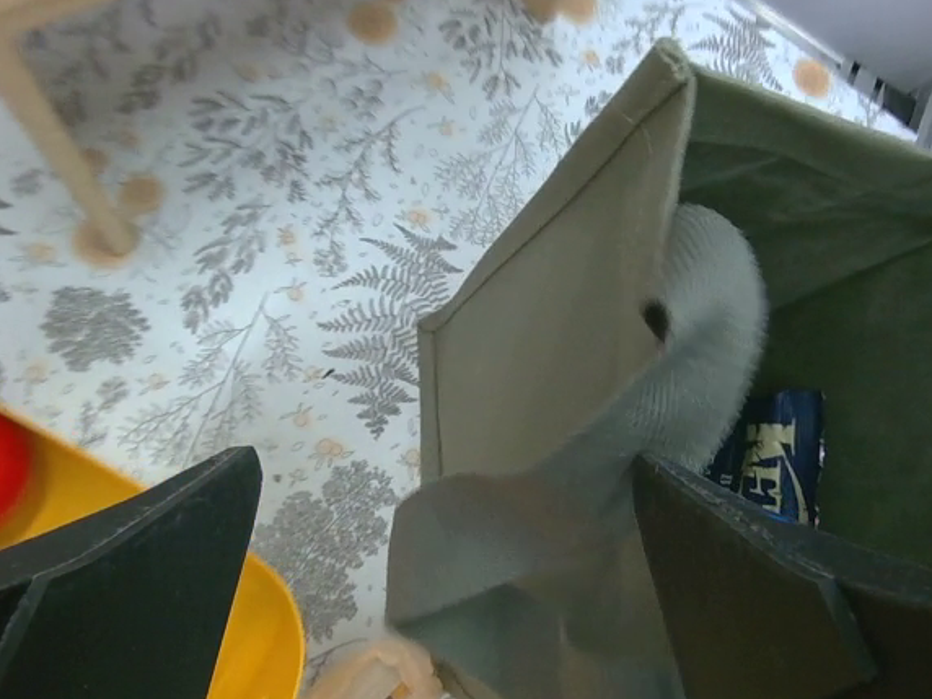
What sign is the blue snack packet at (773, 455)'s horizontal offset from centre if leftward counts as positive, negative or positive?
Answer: negative
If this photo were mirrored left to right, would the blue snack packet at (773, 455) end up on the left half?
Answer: yes
